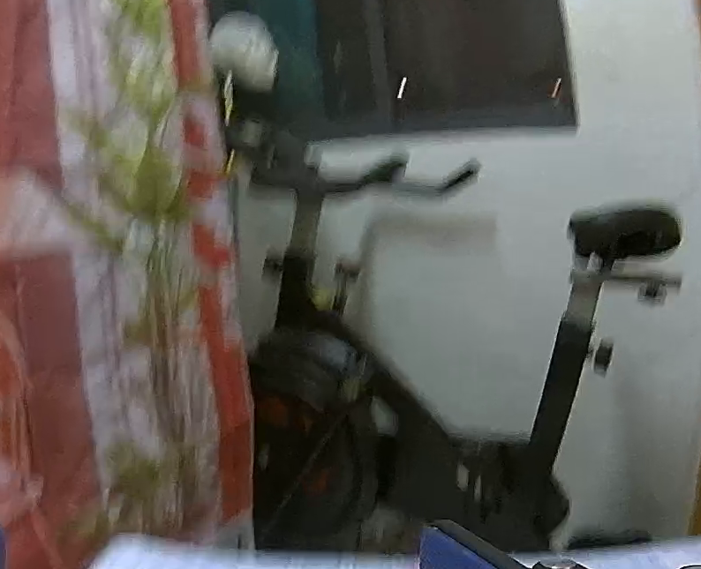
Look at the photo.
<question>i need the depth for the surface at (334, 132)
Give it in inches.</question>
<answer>67.5 in.</answer>
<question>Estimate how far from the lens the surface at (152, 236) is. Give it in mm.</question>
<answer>1098 mm.</answer>
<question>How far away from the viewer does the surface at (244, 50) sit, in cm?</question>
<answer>170.4 cm.</answer>
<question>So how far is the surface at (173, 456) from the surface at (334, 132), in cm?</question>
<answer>96.3 cm.</answer>
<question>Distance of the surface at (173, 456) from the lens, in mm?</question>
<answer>1135 mm.</answer>
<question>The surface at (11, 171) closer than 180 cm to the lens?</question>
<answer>Yes.</answer>
